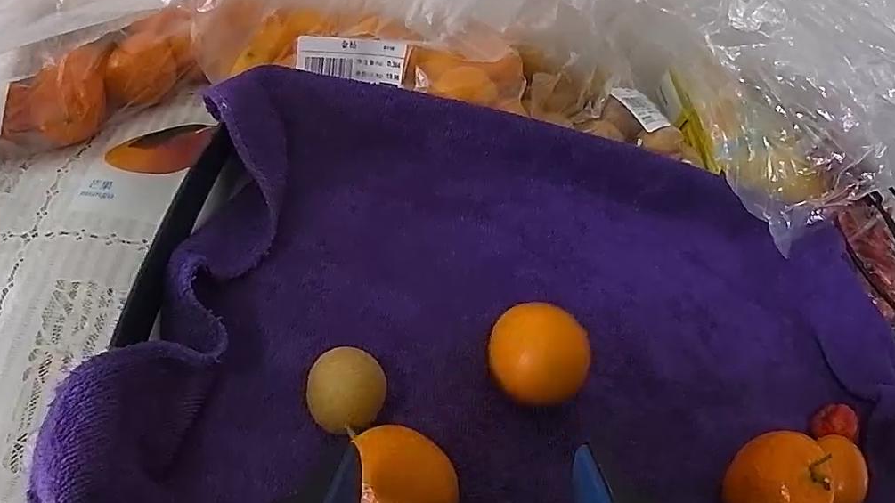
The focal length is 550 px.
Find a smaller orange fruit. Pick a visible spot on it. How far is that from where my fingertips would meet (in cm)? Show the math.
Where the fingertips would meet: pixel (465, 455), depth ≈ 13.1 cm
Smaller orange fruit: pixel (538, 347), depth ≈ 17.2 cm
Ahead = object depth - fingertip depth = 17.2 - 13.1 = 4.1 cm
Right of the fingertips ≈ 2.3 cm
Down from the fingertips ≈ -2.4 cm
Distance = √(ahead² + right² + down²) = √(4.1² + 2.3² + (-2.4)²) = 5.3 cm
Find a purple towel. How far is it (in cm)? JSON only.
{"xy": [394, 219], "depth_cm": 22.6}
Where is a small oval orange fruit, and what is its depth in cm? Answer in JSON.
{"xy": [776, 480], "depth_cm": 15.9}
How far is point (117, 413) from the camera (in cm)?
11.7
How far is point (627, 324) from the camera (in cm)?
22.7
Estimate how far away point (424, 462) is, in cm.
13.7
